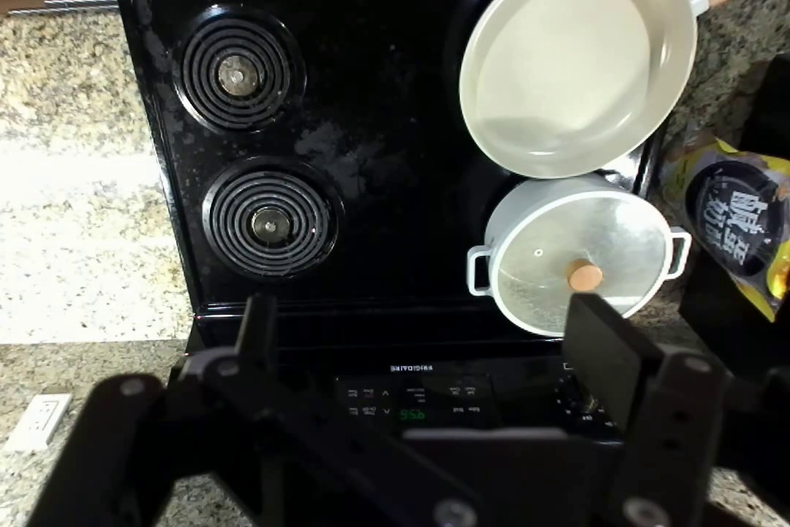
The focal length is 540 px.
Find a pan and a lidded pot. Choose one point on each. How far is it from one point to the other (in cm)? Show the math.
Pan: at (567, 73), depth: about 64.0 cm
Lidded pot: at (555, 242), depth: about 70.5 cm
Offset in the image plane: about 19.9 cm
Depth offset = 70.5 - 64.0 = 6.5 cm
Distance = sqrt(offset in the image plane^2 + depth offset^2) = sqrt(19.9^2 + 6.5^2) = 20.9 cm
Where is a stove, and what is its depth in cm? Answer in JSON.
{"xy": [381, 206], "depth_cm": 73.6}
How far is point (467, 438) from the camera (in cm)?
9.9
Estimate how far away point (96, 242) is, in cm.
83.7
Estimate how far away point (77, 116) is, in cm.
72.9
